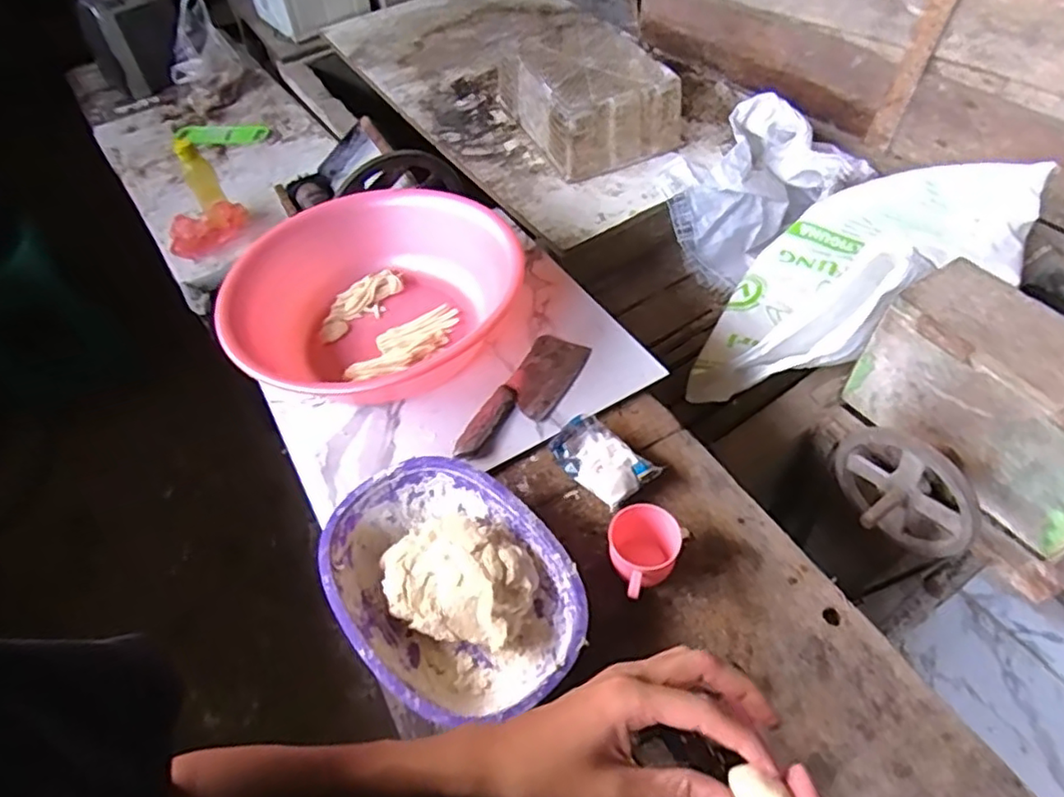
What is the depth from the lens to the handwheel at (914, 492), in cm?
89.6
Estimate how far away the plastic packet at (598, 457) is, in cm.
80.1
